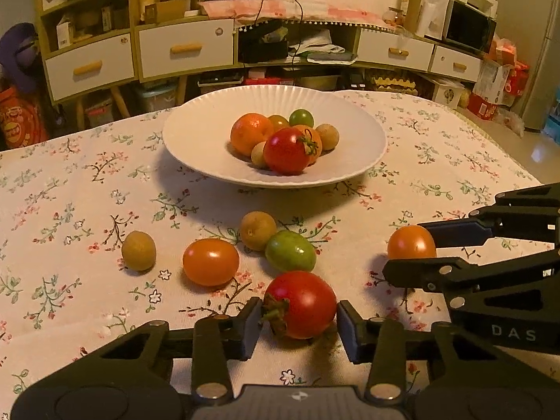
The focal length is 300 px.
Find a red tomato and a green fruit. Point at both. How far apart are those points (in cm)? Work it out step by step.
Red tomato: at (300, 303), depth ≈ 14.6 cm
Green fruit: at (289, 251), depth ≈ 18.1 cm
Difference in the image plane ≈ 2.5 cm
Depth difference = 18.1 − 14.6 = 3.5 cm
Total distance = √(difference in the image plane² + depth difference²) = √(2.5² + 3.5²) = 4.3 cm
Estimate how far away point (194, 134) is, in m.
0.256
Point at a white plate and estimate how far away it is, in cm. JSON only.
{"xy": [197, 130], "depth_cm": 26.3}
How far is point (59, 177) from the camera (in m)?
0.241
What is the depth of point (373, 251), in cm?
21.0
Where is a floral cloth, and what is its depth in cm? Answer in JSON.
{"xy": [67, 198], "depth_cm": 22.1}
